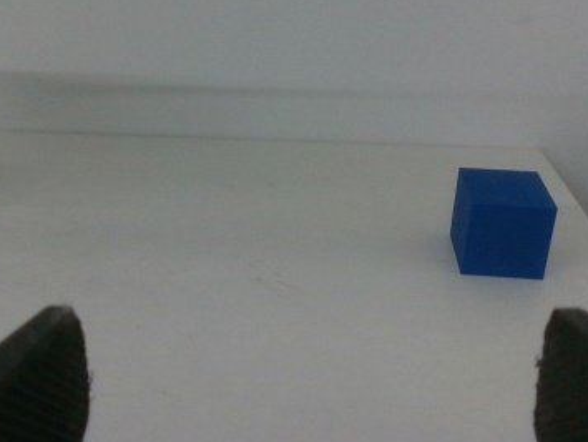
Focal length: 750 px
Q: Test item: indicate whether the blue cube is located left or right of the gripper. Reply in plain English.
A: For alignment with the blue cube, the direction of travel is right.
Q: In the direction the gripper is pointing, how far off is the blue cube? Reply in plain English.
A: The approach-axis offset between the TCP and the blue cube is 325 mm.
